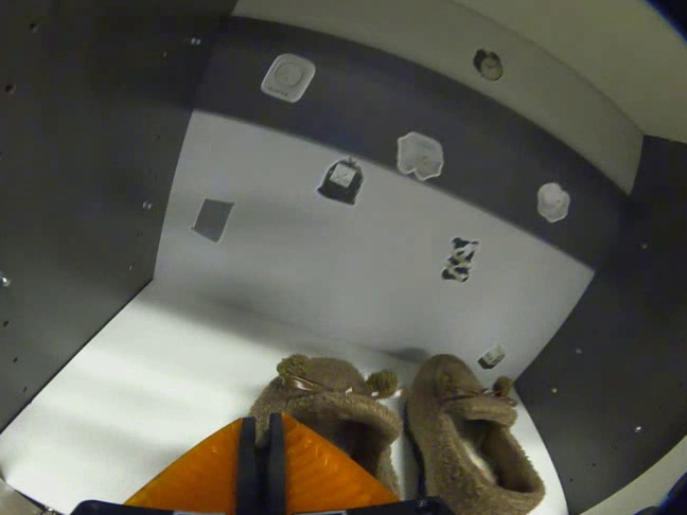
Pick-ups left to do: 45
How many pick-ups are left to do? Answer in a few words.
45 pick-ups
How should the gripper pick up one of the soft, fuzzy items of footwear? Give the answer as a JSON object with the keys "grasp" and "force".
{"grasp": "pinch the fabric at the rim of the opening", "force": "gentle"}
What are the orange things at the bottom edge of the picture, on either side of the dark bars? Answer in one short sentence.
They are the orange fingers of the gripper.
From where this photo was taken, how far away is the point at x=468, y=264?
Around 344 millimetres.
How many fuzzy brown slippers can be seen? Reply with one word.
Two
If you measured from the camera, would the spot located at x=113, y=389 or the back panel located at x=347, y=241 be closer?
The spot located at x=113, y=389.
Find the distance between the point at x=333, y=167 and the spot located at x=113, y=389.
Around 268 millimetres.
